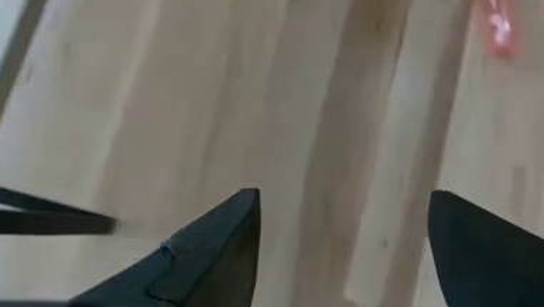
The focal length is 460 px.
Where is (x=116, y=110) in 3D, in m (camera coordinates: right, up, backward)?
(-0.108, 0.030, -0.331)

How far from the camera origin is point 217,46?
13.04 inches

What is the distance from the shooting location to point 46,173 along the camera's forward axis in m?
0.328

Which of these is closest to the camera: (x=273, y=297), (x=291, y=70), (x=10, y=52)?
(x=10, y=52)

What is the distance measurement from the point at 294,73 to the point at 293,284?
0.142 m

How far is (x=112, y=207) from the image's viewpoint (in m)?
0.320

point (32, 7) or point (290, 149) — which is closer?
point (32, 7)

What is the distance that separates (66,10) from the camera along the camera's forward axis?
34.7 cm

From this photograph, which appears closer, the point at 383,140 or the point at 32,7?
the point at 32,7

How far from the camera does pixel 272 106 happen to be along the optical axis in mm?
320

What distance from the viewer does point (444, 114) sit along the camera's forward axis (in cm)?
30.7

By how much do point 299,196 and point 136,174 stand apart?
111mm

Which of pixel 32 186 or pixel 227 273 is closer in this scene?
pixel 227 273

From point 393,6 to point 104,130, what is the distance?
0.726 ft

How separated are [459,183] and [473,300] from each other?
0.233 metres

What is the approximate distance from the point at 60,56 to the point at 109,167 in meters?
0.091

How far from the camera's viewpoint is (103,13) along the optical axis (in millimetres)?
344

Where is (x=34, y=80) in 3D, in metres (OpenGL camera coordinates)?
(-0.168, 0.052, -0.340)

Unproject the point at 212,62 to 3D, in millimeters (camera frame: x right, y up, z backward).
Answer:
(-42, 65, -330)

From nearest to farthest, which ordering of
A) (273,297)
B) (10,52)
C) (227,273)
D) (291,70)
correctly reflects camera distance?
(227,273)
(10,52)
(273,297)
(291,70)

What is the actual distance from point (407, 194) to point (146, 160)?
17.7cm

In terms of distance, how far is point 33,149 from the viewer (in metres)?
0.332

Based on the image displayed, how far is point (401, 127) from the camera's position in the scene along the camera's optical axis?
30.9 centimetres
